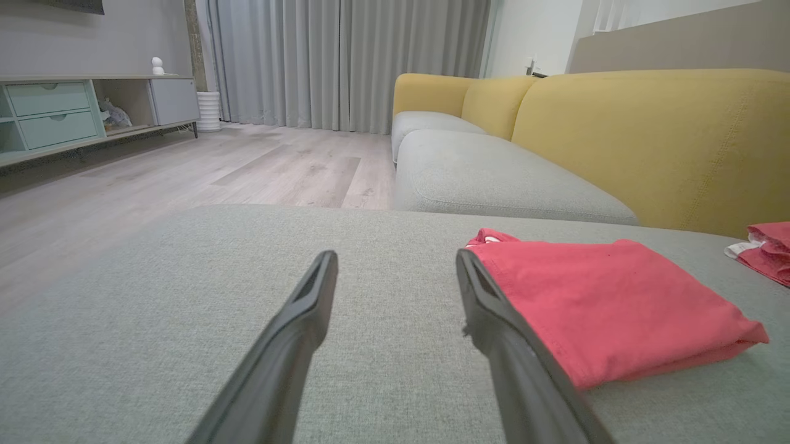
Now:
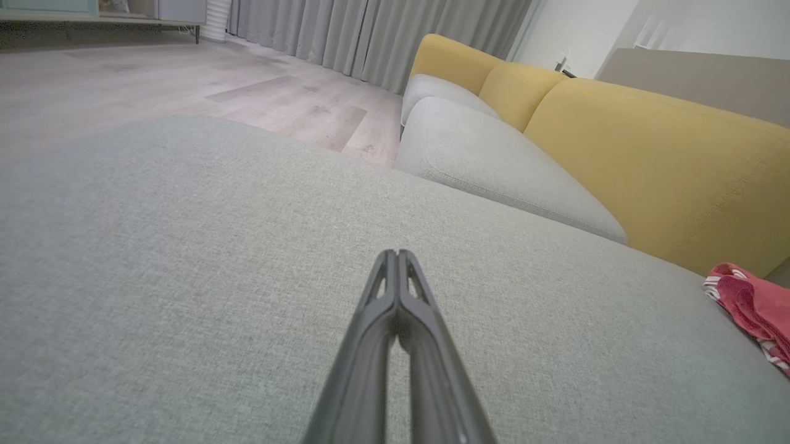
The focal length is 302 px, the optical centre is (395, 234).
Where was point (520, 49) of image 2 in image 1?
[489, 64]
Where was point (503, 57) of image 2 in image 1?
[476, 75]
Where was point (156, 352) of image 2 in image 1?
[178, 430]
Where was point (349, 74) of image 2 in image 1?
[338, 129]
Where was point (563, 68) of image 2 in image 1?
[533, 70]
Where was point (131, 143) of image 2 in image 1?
[142, 248]
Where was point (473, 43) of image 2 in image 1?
[444, 71]
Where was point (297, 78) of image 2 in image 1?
[291, 145]
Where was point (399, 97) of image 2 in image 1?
[388, 138]
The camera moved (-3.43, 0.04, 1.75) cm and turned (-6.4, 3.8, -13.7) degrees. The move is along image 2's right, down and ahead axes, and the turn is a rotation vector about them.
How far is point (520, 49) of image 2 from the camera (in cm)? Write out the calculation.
Same point in image 1: (489, 64)
Lens distortion: small
Corrected for the turn = (489, 64) rotated by (6.4, -3.8, 13.7) degrees = (516, 48)
Parallax in x = 516 - 520 = -4 px, too small to triangulate
Estimated depth ≈ 286.8 cm
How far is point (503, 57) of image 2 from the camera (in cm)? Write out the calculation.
Same point in image 1: (476, 75)
Lens distortion: small
Corrected for the turn = (476, 75) rotated by (6.4, -3.8, 13.7) degrees = (500, 56)
Parallax in x = 500 - 503 = -3 px, too small to triangulate
Estimated depth ≈ 323.4 cm
